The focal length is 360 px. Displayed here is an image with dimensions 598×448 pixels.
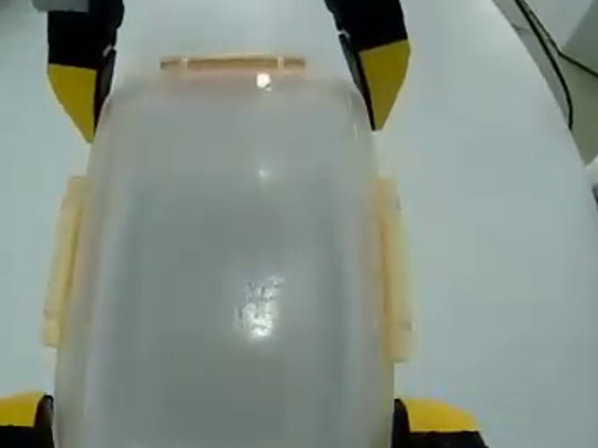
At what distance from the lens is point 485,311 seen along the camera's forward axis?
0.190 metres

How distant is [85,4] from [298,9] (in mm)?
227

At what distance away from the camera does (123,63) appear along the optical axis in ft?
0.751

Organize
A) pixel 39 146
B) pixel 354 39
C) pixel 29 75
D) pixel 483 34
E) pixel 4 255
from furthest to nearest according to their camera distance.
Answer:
pixel 483 34 > pixel 29 75 > pixel 39 146 > pixel 4 255 > pixel 354 39

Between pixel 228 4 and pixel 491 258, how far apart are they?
0.924 feet

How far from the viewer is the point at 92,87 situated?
0.110 meters

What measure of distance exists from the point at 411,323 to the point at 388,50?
128 mm

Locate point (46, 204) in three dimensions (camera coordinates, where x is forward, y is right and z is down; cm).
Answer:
(18.1, -15.3, -1.3)

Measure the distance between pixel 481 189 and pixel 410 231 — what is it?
6.9 cm

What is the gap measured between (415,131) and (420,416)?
0.616 ft

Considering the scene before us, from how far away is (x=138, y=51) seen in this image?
0.770 feet

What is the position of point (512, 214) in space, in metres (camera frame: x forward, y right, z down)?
(0.218, 0.150, -0.007)

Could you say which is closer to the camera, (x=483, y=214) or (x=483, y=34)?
(x=483, y=214)

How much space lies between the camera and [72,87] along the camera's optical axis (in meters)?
0.107

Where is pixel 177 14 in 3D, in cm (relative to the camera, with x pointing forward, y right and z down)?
(25.6, -9.4, -18.1)

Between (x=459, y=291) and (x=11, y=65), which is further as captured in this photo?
(x=11, y=65)

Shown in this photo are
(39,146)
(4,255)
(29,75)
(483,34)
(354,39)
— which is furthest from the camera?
(483,34)

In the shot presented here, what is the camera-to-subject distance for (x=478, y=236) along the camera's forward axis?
208 mm

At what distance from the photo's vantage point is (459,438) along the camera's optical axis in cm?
7.7

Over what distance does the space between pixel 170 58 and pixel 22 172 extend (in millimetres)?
135

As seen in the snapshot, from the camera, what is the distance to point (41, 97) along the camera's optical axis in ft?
0.692

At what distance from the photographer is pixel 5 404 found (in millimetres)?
69

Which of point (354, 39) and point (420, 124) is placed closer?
point (354, 39)
